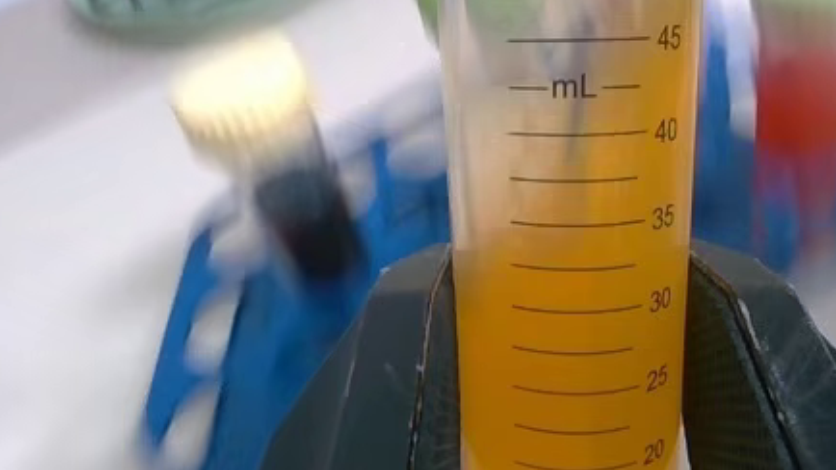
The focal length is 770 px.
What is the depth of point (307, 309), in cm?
22.5
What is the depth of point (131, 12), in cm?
44.3
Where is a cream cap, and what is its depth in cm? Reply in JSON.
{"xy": [241, 104], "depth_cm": 18.1}
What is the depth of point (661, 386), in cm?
8.6
